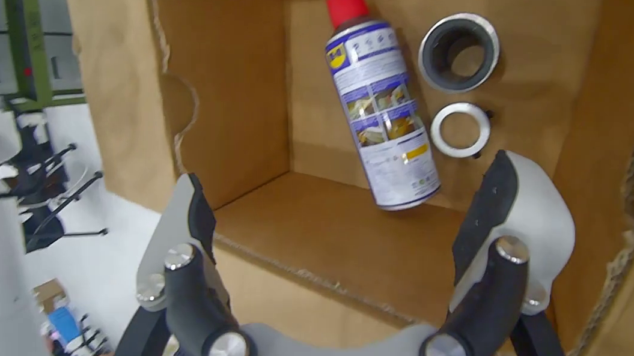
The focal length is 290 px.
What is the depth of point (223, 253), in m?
0.240
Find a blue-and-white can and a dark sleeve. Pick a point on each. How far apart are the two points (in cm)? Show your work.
Blue-and-white can: pixel (380, 105), depth ≈ 23.7 cm
Dark sleeve: pixel (458, 53), depth ≈ 24.8 cm
Gap across the image ≈ 8.5 cm
Depth gap = 24.8 - 23.7 = 1.1 cm
Total distance = √(gap across the image² + depth gap²) = √(8.5² + 1.1²) = 8.6 cm
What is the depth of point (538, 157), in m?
0.248
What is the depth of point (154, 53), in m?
0.213
